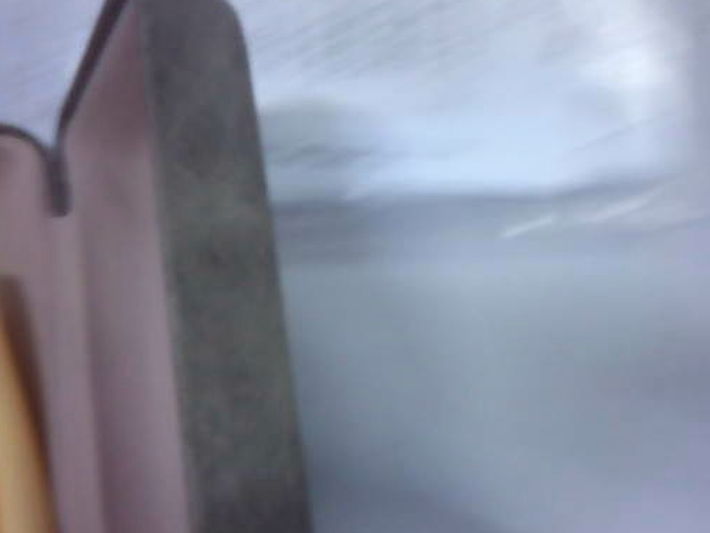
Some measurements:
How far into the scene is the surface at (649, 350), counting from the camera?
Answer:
0.13 metres
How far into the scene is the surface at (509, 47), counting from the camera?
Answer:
0.14 metres
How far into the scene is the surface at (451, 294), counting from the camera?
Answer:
0.14 metres
